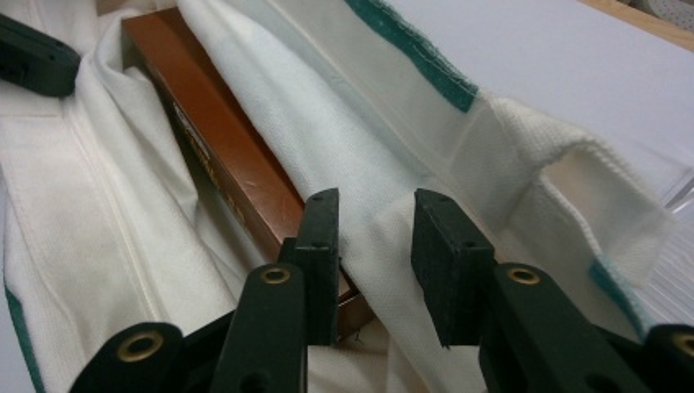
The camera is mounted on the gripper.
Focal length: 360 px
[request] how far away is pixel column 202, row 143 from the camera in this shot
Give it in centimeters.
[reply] Somewhere near 15.1cm.
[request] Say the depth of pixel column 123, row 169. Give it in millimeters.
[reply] Roughly 158mm from the viewpoint.
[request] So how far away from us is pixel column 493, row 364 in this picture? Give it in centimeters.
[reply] 6.8cm from the camera.
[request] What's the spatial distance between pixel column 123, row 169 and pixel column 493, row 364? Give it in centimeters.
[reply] Looks like 16.2cm.
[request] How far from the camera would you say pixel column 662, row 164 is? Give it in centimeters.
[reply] It's about 22.0cm away.
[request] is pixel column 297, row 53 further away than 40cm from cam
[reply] No
